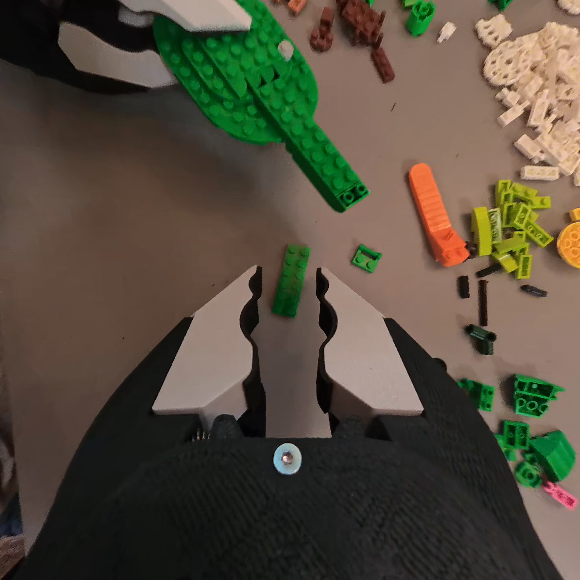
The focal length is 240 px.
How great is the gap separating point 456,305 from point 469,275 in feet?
0.076

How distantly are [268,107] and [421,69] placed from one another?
0.480 ft

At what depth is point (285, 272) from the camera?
0.530 feet

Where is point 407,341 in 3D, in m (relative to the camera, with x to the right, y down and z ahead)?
(0.040, 0.018, 0.083)

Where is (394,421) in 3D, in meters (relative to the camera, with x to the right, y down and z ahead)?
(0.026, 0.033, 0.061)

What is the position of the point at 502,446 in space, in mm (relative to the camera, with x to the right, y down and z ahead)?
(138, 102, 158)

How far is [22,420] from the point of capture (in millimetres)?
154

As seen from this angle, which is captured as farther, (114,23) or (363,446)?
(114,23)

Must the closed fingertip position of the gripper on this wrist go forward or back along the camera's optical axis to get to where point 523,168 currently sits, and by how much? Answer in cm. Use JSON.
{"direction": "forward", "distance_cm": 1.9}

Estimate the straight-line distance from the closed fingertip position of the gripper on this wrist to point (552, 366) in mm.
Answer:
193

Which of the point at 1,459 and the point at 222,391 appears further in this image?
the point at 1,459

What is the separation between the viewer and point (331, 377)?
71mm

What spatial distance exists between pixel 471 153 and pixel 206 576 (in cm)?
24.6

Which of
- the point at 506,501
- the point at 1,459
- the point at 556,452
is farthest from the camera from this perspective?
the point at 1,459

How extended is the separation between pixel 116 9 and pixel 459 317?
0.871 ft

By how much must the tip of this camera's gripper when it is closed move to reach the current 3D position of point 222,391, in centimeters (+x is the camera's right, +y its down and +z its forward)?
(-1.8, 4.1, -8.6)

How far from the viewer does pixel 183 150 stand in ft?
0.556

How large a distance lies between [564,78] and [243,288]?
0.271 meters

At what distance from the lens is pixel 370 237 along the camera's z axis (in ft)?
0.557

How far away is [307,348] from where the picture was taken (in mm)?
163

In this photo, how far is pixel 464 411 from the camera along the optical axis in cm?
6.2

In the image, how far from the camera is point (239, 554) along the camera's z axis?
1.52 inches

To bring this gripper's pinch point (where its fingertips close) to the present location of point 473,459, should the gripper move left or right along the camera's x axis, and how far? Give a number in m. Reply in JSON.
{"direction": "right", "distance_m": 0.041}

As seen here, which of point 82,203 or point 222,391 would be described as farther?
point 82,203

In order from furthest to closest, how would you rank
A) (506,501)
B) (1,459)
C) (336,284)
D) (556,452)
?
(1,459) > (556,452) > (336,284) > (506,501)

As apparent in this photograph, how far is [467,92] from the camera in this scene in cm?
17.9

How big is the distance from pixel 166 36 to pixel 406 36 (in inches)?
6.77
